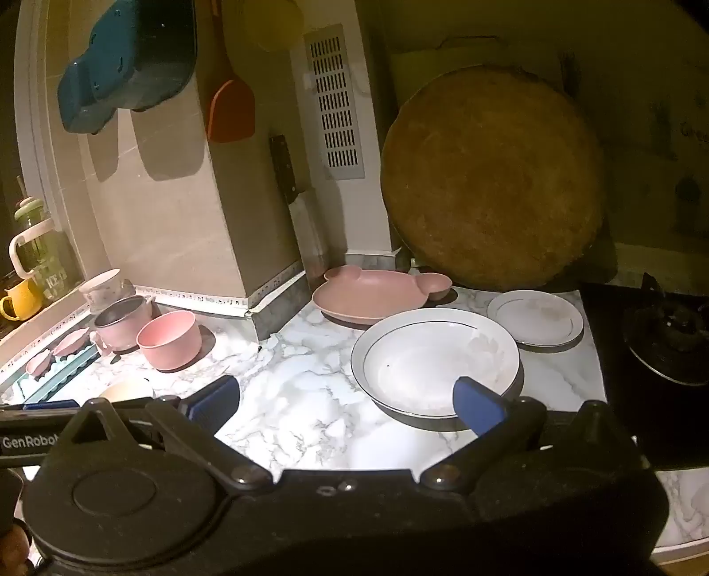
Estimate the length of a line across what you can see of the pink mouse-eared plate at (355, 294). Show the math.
True span: about 19.1 cm
Opposite edges: (315, 290), (425, 302)
Span in pixels = sqrt((425 - 315)^2 + (302 - 290)^2) = 111 px
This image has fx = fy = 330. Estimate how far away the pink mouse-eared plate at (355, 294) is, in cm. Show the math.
Distance = focal length * true span / span in pixels = 330 * 19.1 / 111 = 56.8 cm
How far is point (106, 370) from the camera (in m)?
0.49
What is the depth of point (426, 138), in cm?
45.7
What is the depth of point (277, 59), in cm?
46.1
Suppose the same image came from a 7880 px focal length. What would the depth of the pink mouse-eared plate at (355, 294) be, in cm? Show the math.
Distance = focal length * true span / span in pixels = 7880 * 19.1 / 111 = 1355.9 cm
